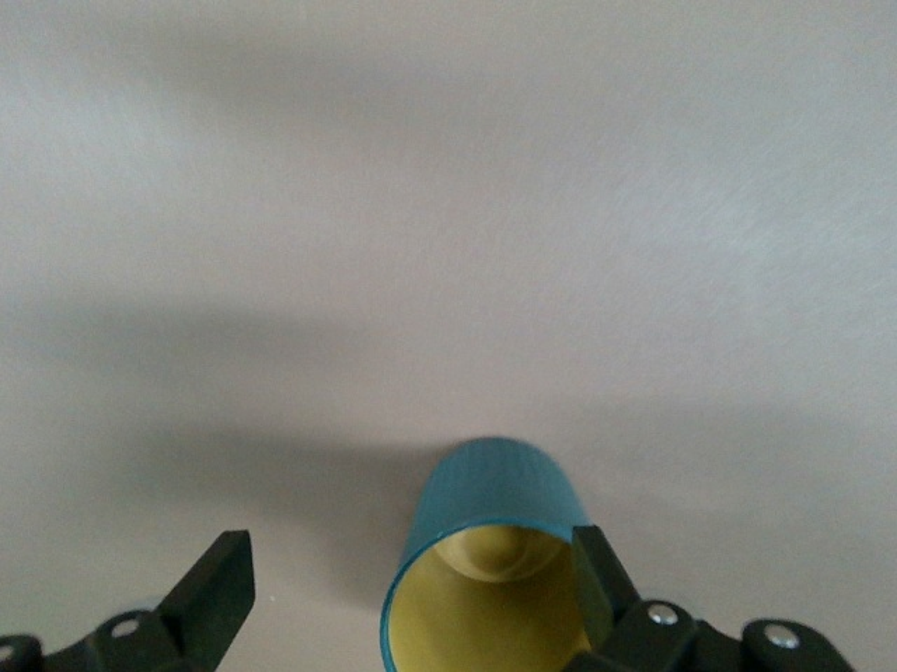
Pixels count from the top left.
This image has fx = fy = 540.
how far forward must the claw go to be level with the cup at (484,559)
I need it in mm. Number only. -> 84
Where does the cup at (484,559) sit laterally compared with the fingertips, in mm? Number only. Count right as positive. -> 27
